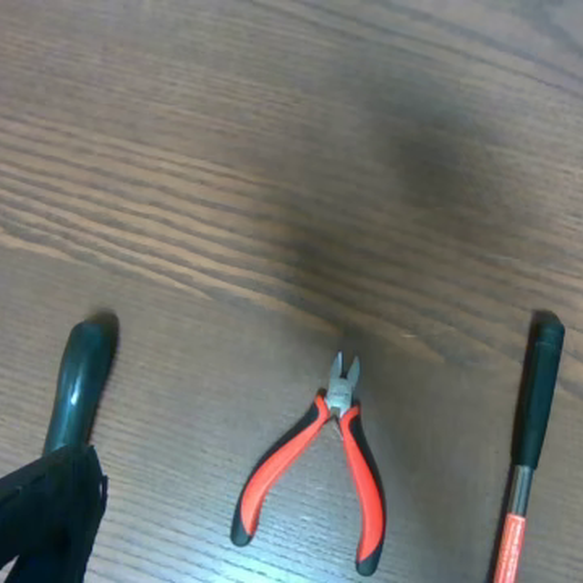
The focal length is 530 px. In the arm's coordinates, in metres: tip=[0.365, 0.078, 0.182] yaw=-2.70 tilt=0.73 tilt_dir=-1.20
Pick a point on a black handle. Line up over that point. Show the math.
Black handle: at (91, 345)
Where the gripper would land: (335, 452)
Offset right in the image ≈ -0.126 m
Offset up in the image ≈ 0.051 m
Image right, in the arm's axes = (cos(yaw), sin(yaw)) = (cos(-2.70), sin(-2.70)) = (-0.904, -0.427)
Image up, in the arm's axes = (-sin(yaw), cos(yaw)) = (0.427, -0.904)
Move = offset right × image right + offset up × image up = -0.126 × (-0.904, -0.427) + 0.051 × (0.427, -0.904) = (0.136, 0.008) m
New position = tip + move = (0.365, 0.078) + (0.136, 0.008) = (0.501, 0.086) m
Length of the move = √(0.136² + 0.008²) = 0.136 m
Lined up before moving (within 0.02 m)? 0.136 ≥ 0.02, so no
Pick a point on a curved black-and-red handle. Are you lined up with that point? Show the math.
Curved black-and-red handle: at (285, 451)
Where the gripper would land: (335, 452)
Offset right in the image ≈ -0.025 m
Offset up in the image ≈ 0.001 m
Image right, in the arm's axes = (cos(yaw), sin(yaw)) = (cos(-2.70), sin(-2.70)) = (-0.904, -0.427)
Image up, in the arm's axes = (-sin(yaw), cos(yaw)) = (0.427, -0.904)
Move = offset right × image right + offset up × image up = -0.025 × (-0.904, -0.427) + 0.001 × (0.427, -0.904) = (0.023, 0.010) m
New position = tip + move = (0.365, 0.078) + (0.023, 0.010) = (0.388, 0.088) m
Length of the move = √(0.023² + 0.010²) = 0.025 m
Lined up (within 0.02 m)? 0.025 ≥ 0.02, so no
